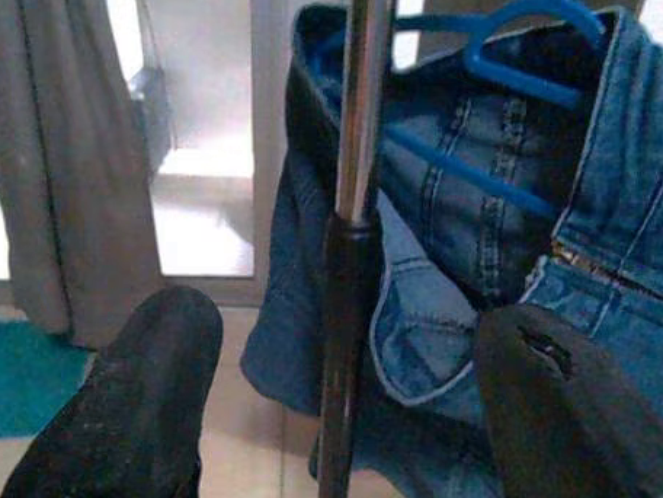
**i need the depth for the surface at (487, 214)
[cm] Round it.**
28 cm

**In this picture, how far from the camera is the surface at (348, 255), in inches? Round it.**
11 in

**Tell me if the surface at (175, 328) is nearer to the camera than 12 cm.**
Yes

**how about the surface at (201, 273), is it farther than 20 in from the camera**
Yes

